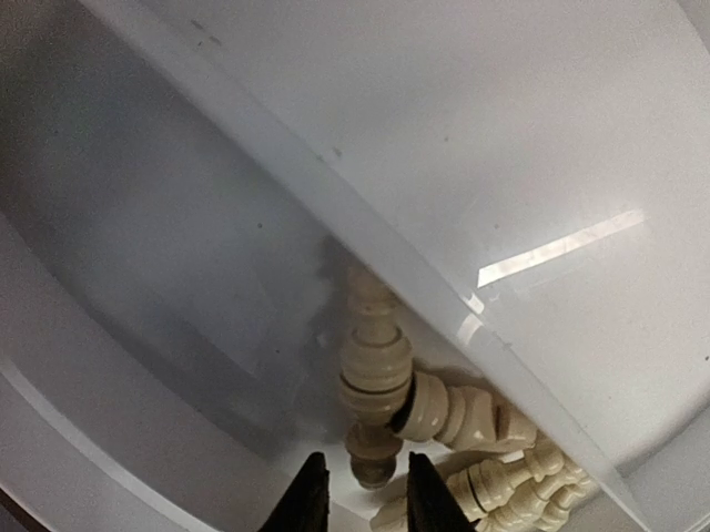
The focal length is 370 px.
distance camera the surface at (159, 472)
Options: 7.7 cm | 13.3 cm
7.7 cm
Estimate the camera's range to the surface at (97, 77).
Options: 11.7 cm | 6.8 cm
6.8 cm
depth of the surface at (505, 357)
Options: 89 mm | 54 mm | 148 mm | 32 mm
89 mm
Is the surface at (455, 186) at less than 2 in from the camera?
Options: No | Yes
No
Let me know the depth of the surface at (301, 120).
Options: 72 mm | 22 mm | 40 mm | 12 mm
72 mm
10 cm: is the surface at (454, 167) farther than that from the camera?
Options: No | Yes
No
